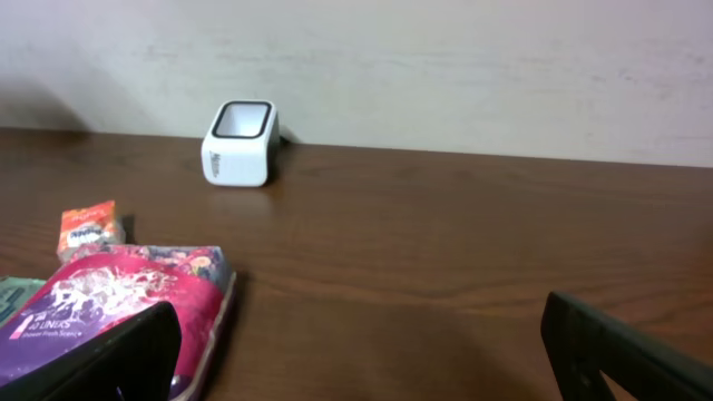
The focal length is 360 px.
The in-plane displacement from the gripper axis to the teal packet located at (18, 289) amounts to 10.4 inches to the left and 4.3 inches down.
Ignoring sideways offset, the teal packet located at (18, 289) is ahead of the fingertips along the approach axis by 6.0 inches.
